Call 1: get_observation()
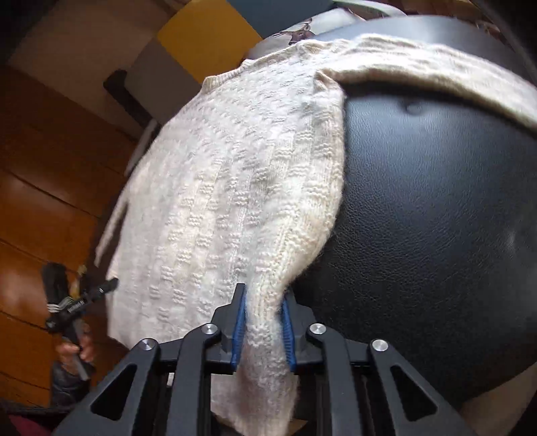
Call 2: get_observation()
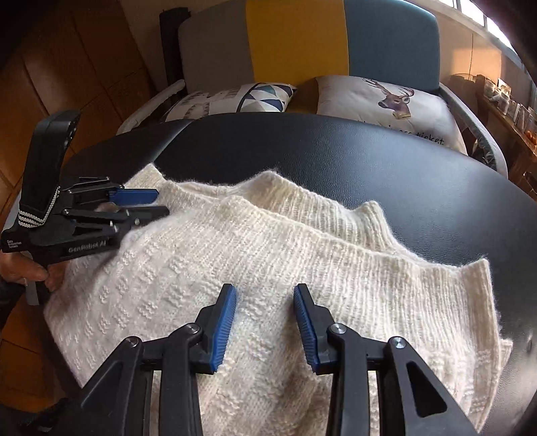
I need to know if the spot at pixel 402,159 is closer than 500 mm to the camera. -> yes
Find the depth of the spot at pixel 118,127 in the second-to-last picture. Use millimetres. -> Approximately 1203 mm.
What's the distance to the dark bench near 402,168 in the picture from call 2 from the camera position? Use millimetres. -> That's 211 mm.
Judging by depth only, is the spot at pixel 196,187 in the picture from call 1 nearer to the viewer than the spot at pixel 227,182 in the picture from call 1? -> no
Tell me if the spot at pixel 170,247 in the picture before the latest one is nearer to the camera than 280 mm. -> yes
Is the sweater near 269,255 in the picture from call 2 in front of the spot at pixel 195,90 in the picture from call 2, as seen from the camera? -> yes
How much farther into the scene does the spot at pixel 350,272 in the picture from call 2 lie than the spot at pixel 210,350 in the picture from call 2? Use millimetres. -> Something like 66 mm.
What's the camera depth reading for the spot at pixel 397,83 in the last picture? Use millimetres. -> About 488 mm from the camera.
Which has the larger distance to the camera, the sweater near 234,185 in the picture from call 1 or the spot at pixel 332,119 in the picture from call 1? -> The sweater near 234,185 in the picture from call 1 is farther.
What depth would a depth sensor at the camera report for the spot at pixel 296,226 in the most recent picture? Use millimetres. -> It's roughly 162 mm from the lens.
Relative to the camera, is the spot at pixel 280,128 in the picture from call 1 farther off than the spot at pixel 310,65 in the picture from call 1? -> no
